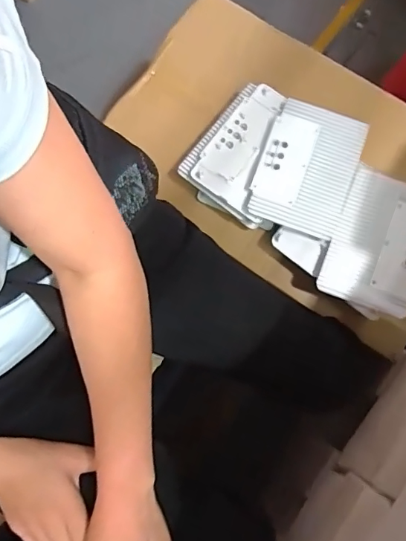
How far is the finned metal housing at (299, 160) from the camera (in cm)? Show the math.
Opposite edges: (327, 110), (285, 227)
Physical size ≈ 18.1 cm
Apparent size = √((327 − 285)² + (227 − 110)²) = 124 px
Focal length ≈ 460 px
Depth = focal length × physical size ÷ apparent size = 460 × 18.1 ÷ 124 = 67.1 cm
